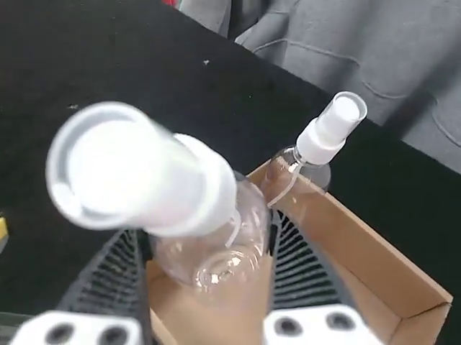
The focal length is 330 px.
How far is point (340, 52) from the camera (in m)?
0.556
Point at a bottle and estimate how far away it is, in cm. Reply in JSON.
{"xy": [120, 172], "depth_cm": 6.4}
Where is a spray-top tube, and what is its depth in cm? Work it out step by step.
Location: (322, 139)
Opposite edges: (304, 159), (359, 96)
Size in the image = sqrt((359 - 304)**2 + (159 - 96)**2) = 84 px
Physical size ~ 4.8 cm
Distance from the camera = focal length * physical size / size in the image = 330 * 4.8 / 84 = 18.9 cm
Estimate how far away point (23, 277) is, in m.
0.239
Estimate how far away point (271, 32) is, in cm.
59.7
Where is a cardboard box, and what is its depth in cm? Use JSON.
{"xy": [404, 305], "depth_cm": 24.3}
